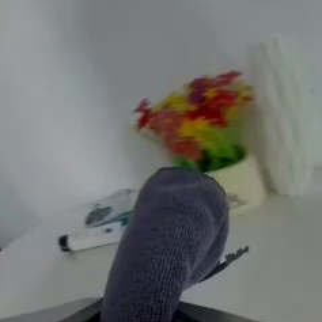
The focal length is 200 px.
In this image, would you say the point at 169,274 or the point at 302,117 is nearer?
the point at 169,274

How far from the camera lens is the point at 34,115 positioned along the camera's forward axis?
0.466m

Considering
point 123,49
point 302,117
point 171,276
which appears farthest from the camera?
point 123,49

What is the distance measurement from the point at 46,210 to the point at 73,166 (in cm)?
29.4

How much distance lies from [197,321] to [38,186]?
68.5 cm

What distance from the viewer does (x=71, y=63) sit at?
37.4cm

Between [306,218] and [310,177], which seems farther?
[310,177]

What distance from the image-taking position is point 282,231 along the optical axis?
0.773ft

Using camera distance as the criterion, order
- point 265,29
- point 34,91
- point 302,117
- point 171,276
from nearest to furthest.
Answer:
point 171,276 → point 302,117 → point 265,29 → point 34,91

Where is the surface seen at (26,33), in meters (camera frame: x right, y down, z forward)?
(-0.273, -0.289, 0.366)

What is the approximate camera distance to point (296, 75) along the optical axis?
0.221m

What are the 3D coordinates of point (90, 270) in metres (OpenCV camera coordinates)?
(-0.110, 0.172, 0.280)

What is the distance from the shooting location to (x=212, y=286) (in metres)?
0.201

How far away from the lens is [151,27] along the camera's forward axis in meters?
0.308

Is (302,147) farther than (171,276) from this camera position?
Yes

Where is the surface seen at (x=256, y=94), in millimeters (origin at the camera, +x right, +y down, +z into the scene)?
(115, -82, 245)

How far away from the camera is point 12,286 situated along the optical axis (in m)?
0.294

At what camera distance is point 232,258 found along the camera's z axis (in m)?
0.226

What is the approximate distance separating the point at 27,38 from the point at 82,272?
0.487m

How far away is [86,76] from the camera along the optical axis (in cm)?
37.9

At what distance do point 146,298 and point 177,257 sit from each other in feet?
0.077

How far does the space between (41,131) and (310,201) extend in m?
0.581

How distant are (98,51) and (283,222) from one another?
398mm
